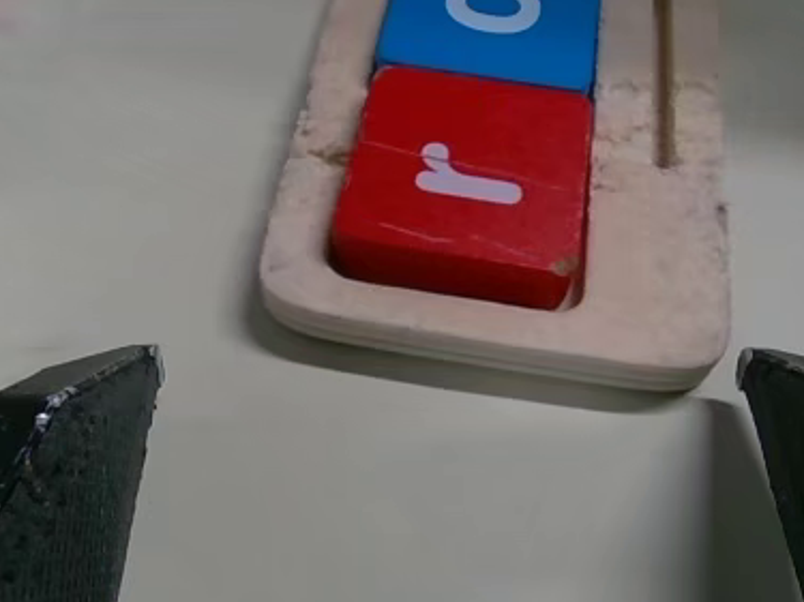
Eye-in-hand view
* **object width the red tile:** 3.1cm.
* **distance between the blue block near [483, 7] and the red tile near [464, 193]:** 3.7cm.
* **measured depth of the red tile:** 11.1cm.
